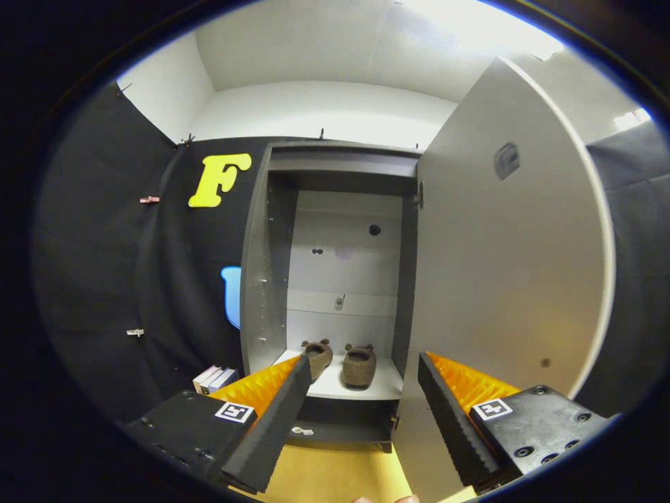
depth separation the white bottom shelf located at (333,385) to the spot at (381,177) - 0.08 m
distance from camera to the shoe cabinet located at (277,230) - 0.56 m
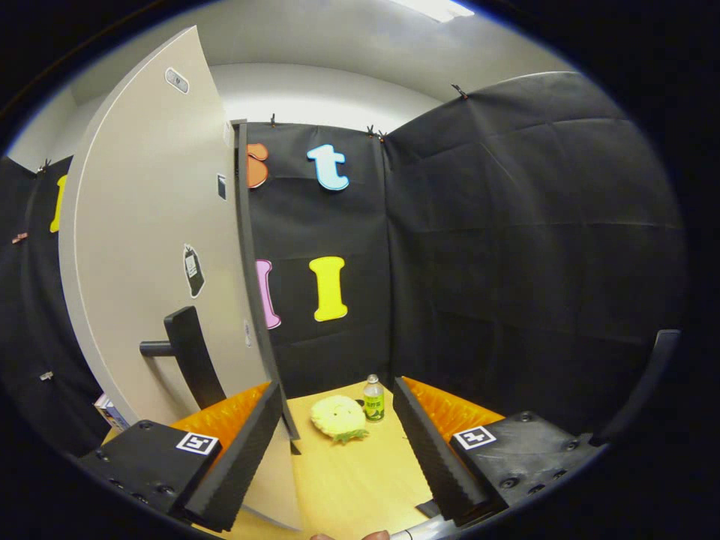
depth separation the small bottle located at (373,399) to the spot at (499,263) - 0.20 m
distance from camera to the pale yellow pineapple-like toy located at (337,416) - 0.58 m
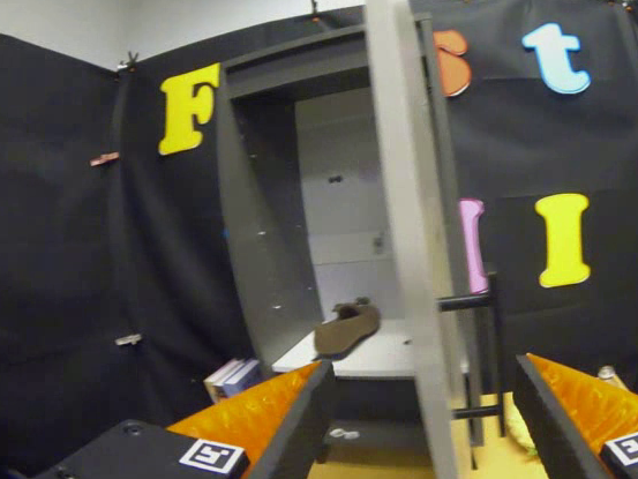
depth separation the grey shoe cabinet located at (270,234) to the spot at (550,84) - 0.22 m
distance from camera to the spot at (585,330) - 0.96 m
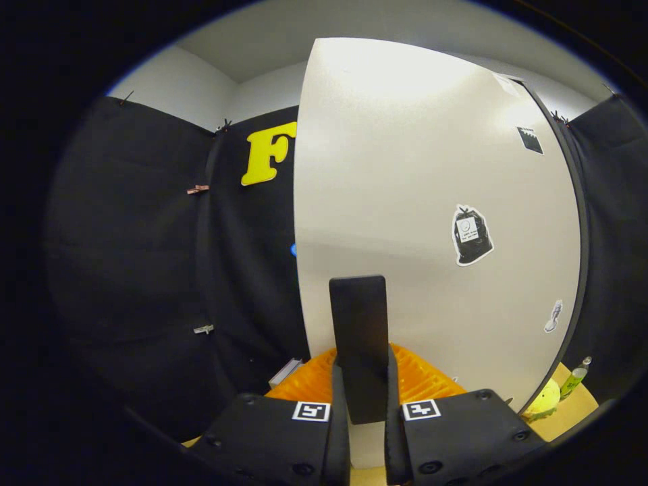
depth separation the spot at (296,311) to the spot at (207,137) - 0.14 m
distance from camera to the spot at (258,182) - 0.82 m
